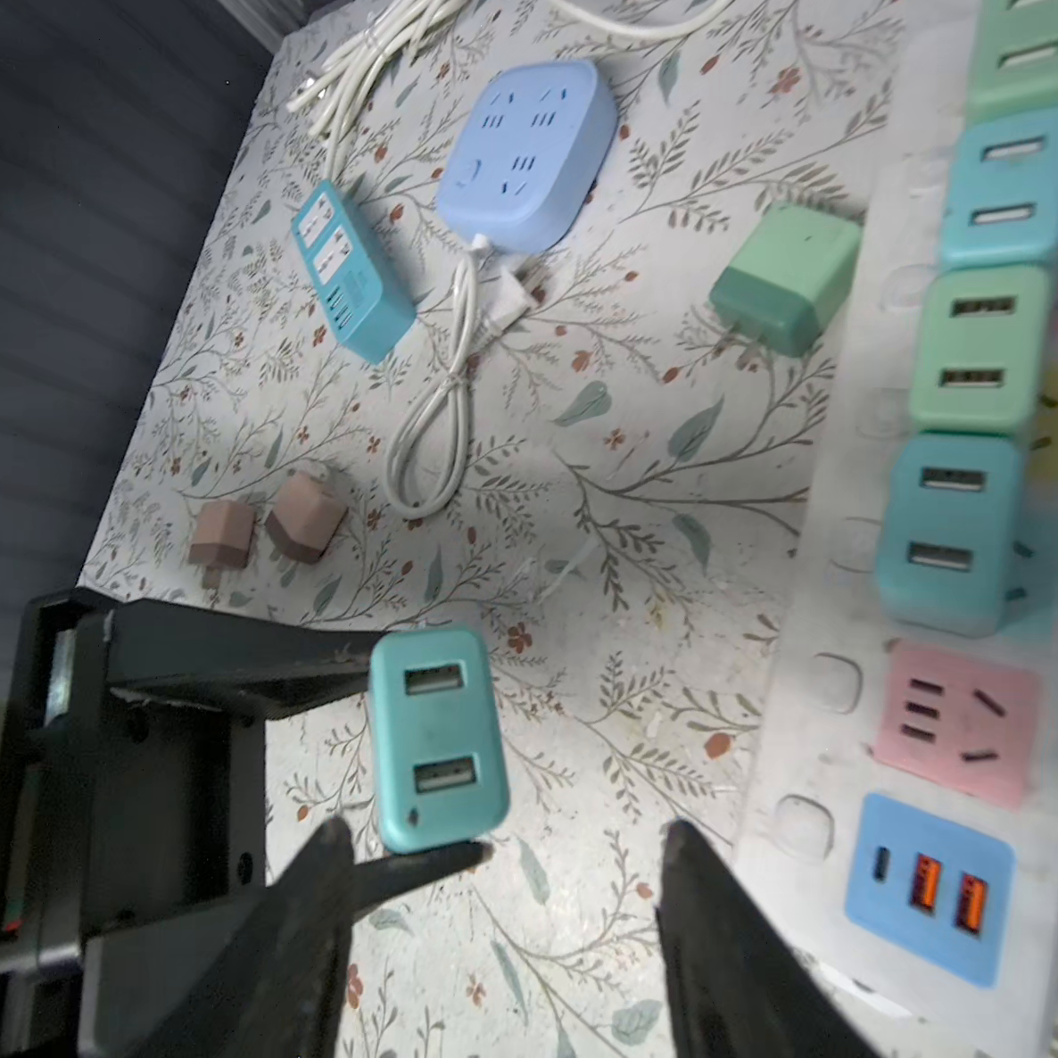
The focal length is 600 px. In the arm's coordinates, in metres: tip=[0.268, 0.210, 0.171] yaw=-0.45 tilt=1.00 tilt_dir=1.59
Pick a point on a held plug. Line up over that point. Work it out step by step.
Held plug: at (436, 738)
Going straight down, the gripper lands at: (734, 804)
Gap right in the image ≈ -0.023 m
Gap up in the image ≈ 0.016 m
Image right, in the arm's axes = (cos(yaw), sin(yaw)) = (cos(-0.45), sin(-0.45)) = (0.900, -0.435)
Image up, in the arm's axes = (-sin(yaw), cos(yaw)) = (0.435, 0.900)
Move = gap right × image right + gap up × image up = -0.023 × (0.900, -0.435) + 0.016 × (0.435, 0.900) = (-0.014, 0.024) m
Goal = tip + move = (0.268, 0.210) + (-0.014, 0.024) = (0.254, 0.234) m
Length of the move = √((-0.014)² + 0.024²) = 0.028 m
Lined up to begin with (within 0.02 m)? 0.028 ≥ 0.02, so no
